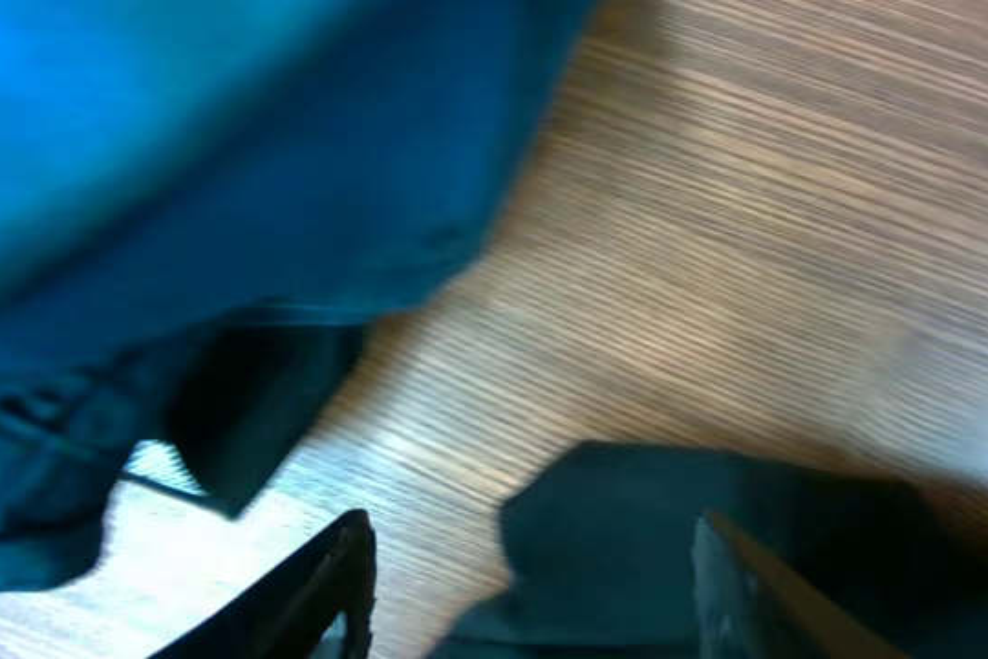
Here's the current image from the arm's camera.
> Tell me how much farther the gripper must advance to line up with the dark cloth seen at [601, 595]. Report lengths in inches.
2.2 inches
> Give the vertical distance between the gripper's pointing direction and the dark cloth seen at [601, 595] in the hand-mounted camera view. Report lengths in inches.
Down: 3.2 inches
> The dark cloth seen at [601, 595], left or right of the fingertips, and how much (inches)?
Right: 0.8 inches
